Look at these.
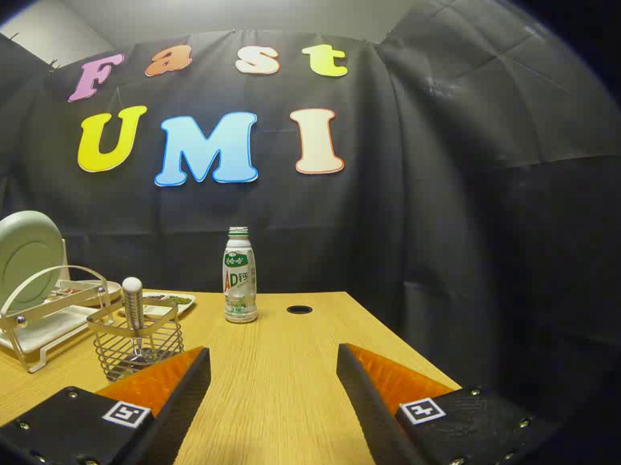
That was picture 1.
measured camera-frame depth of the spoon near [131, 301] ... 15 centimeters
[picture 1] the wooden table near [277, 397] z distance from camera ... 21 centimeters
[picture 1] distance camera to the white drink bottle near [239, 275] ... 44 centimeters
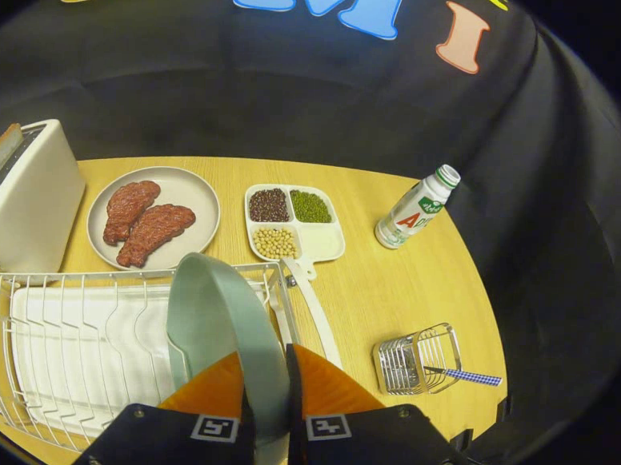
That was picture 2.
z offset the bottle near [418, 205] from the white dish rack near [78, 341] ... 20 centimeters
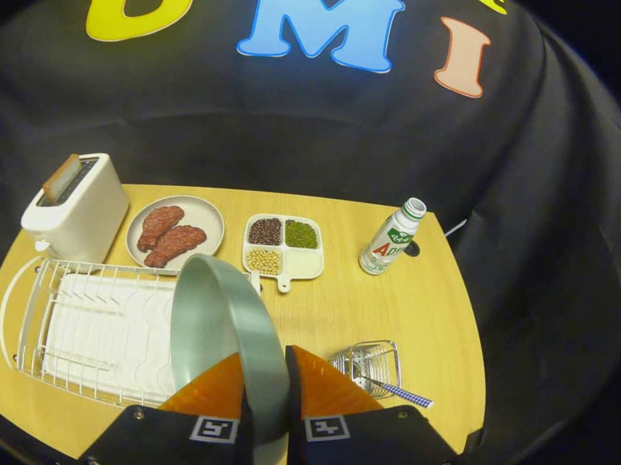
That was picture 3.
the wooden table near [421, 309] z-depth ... 50 centimeters
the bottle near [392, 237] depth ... 45 centimeters
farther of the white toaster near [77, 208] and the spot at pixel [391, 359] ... The spot at pixel [391, 359]
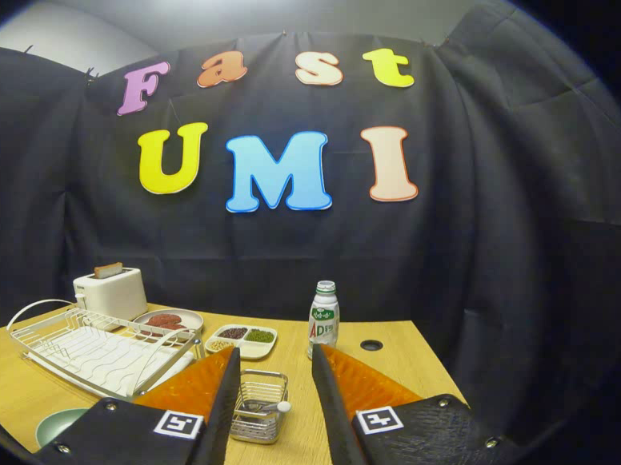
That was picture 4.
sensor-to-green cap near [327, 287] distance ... 49 centimeters
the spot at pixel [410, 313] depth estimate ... 81 centimeters
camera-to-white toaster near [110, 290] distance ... 54 centimeters
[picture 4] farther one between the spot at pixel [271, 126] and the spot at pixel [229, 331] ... The spot at pixel [271, 126]
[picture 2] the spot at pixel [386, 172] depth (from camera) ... 78 centimeters
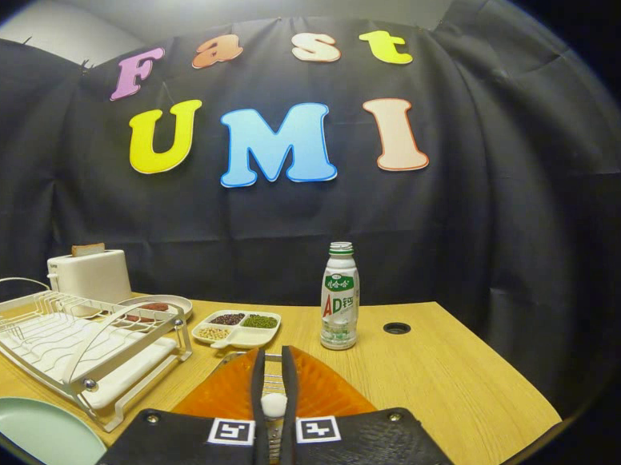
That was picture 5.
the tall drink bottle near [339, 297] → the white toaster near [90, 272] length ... 56 centimeters
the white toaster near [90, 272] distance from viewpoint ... 45 centimeters
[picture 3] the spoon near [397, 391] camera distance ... 28 centimeters
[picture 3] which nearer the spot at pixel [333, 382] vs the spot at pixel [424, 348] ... The spot at pixel [333, 382]
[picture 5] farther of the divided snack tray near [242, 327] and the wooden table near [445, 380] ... The divided snack tray
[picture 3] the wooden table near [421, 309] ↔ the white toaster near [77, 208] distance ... 69 centimeters
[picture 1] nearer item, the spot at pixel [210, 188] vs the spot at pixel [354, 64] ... The spot at pixel [210, 188]
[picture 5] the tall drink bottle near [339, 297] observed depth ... 38 centimeters
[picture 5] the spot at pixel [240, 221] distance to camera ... 75 centimeters
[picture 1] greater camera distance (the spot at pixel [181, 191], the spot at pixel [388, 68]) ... The spot at pixel [388, 68]
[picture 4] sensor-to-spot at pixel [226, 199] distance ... 84 centimeters
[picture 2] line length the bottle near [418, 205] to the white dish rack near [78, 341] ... 52 centimeters
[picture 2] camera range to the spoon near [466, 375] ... 25 centimeters
